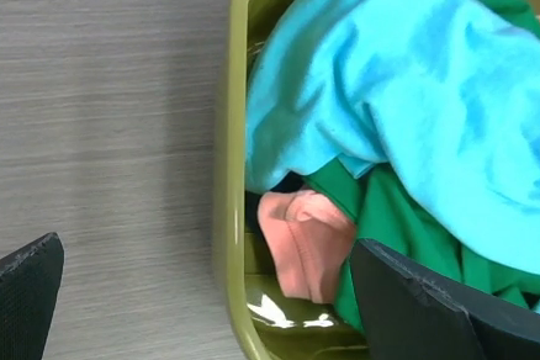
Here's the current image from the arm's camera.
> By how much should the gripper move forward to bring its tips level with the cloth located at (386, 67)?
About 0.150 metres
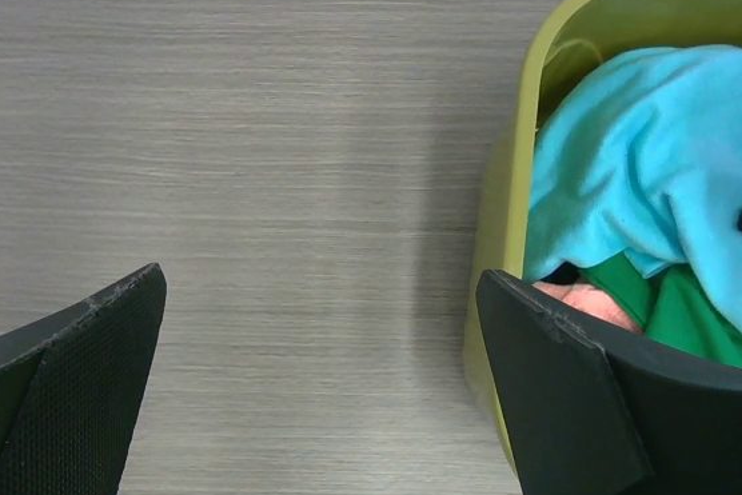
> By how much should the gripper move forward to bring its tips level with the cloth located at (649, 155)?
About 0.113 metres
